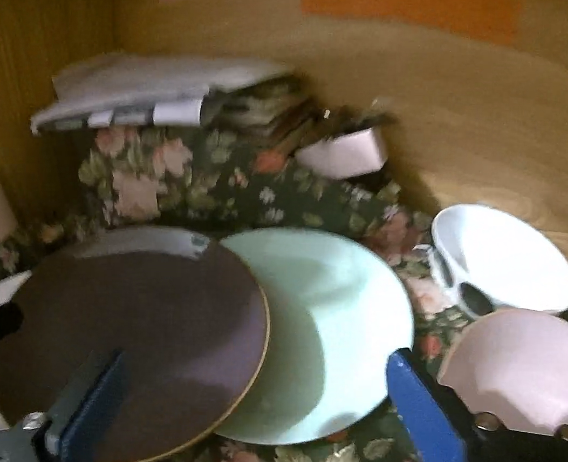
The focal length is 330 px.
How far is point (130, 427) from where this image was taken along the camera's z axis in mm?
145

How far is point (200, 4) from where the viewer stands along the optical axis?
0.309m

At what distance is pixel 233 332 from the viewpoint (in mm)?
198

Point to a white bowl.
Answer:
(505, 256)

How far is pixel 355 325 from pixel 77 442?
19.9 centimetres

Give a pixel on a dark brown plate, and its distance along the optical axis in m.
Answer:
(128,337), 0.205 m

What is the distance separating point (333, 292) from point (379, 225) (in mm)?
70

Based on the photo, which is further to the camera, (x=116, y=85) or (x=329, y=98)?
(x=329, y=98)

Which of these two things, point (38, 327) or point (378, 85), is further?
point (378, 85)

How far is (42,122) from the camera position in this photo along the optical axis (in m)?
0.254

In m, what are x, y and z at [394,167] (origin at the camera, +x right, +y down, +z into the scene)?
(0.114, -0.067, 0.329)

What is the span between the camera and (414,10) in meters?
0.232

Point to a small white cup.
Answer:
(343, 151)

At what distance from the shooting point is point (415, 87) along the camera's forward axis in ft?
0.902

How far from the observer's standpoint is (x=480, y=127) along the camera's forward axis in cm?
26.3

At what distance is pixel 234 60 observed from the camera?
32.1 centimetres

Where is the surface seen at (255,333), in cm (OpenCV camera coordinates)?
(-1.6, 6.0, 19.0)

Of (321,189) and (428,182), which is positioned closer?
(321,189)

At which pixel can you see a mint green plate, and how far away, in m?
(333,332), 0.224 m

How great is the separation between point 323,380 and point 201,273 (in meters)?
0.117

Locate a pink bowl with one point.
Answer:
(538, 392)

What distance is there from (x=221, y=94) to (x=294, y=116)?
74 mm
